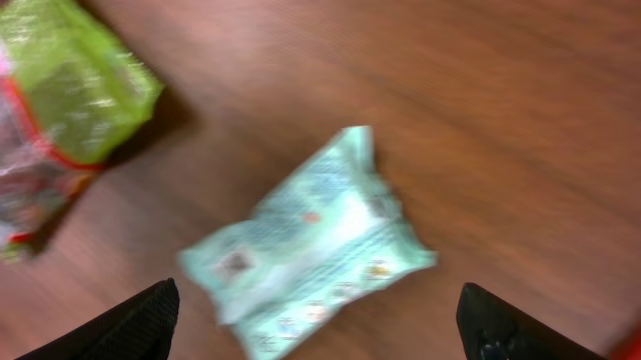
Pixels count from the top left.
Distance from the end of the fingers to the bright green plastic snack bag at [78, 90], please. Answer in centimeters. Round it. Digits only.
20
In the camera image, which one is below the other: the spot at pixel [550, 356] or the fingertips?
the spot at pixel [550, 356]
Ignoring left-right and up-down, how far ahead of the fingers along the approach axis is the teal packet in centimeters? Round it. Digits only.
7
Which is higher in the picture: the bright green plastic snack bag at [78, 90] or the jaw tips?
the bright green plastic snack bag at [78, 90]
